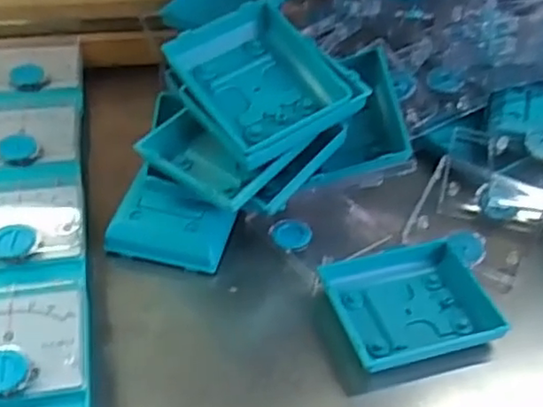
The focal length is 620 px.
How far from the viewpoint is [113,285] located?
0.477 meters

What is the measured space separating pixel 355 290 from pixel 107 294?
0.191 metres

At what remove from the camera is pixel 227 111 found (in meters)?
0.475

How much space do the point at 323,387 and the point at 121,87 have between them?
420 mm

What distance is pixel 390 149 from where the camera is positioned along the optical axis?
1.673ft

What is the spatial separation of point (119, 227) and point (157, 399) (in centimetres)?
15.0

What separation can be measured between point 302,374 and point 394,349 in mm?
70

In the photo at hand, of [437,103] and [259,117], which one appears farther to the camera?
[437,103]

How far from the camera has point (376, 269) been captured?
490 mm

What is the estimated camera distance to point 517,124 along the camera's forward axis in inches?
23.08

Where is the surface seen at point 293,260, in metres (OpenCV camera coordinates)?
(0.018, 0.048, 0.511)

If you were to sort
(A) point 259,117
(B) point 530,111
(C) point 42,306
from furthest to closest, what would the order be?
1. (B) point 530,111
2. (A) point 259,117
3. (C) point 42,306

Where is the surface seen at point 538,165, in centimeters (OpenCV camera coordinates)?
(23.9, -3.3, 57.0)

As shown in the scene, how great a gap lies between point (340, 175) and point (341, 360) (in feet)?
0.481

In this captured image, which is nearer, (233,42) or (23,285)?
(23,285)

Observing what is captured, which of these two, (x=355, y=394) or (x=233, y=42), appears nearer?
(x=355, y=394)

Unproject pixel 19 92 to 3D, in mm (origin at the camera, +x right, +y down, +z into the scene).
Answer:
(-243, -105, 607)

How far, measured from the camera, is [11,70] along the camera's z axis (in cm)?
60.3

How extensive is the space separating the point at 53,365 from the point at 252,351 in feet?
0.452

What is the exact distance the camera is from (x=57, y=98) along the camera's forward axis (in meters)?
0.603

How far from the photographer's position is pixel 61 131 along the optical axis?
552mm

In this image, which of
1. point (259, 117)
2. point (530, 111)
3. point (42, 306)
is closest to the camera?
point (42, 306)

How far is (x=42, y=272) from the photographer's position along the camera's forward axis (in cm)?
44.1
